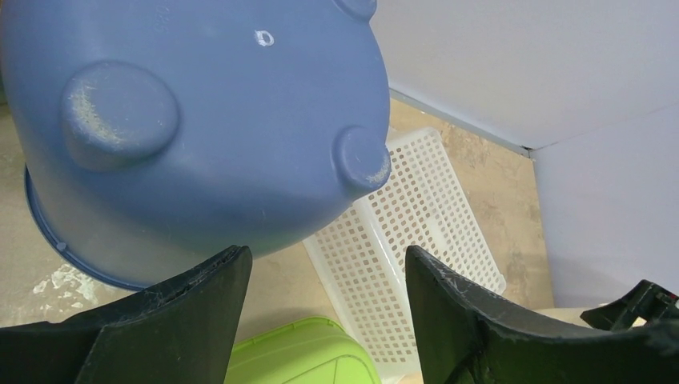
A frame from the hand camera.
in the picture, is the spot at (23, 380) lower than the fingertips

Yes.

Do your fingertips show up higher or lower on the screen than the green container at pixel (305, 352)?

The fingertips are higher in the 2D image.

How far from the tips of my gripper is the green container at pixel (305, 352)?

About 244 mm straight-line.

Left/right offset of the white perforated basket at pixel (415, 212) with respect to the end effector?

Estimate: 100 mm right.

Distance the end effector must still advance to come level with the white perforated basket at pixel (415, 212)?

Close to 201 mm.

